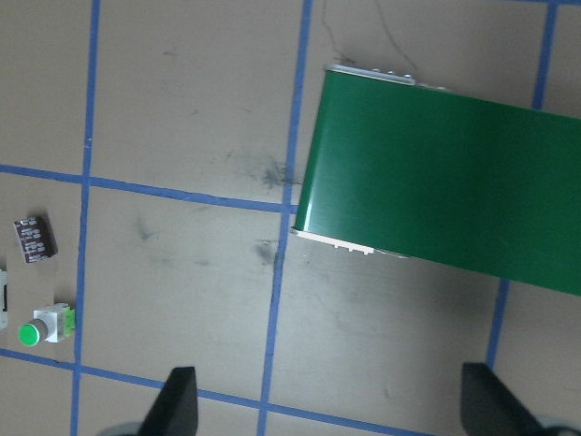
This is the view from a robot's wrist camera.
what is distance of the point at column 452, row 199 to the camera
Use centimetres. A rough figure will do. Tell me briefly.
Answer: Roughly 39 centimeters.
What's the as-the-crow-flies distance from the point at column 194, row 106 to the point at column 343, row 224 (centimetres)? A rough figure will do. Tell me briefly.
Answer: Approximately 22 centimeters.
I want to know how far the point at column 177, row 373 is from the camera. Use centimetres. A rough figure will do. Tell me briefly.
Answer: Roughly 14 centimeters.
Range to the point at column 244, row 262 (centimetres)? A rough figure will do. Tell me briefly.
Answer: 50 centimeters.
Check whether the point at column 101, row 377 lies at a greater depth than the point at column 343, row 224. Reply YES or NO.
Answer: YES.
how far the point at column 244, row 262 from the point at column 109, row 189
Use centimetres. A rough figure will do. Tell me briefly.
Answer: 18 centimeters
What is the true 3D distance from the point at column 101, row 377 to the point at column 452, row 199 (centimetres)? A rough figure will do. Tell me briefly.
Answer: Estimated: 47 centimeters.
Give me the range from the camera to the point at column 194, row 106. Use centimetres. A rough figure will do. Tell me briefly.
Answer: About 49 centimeters.
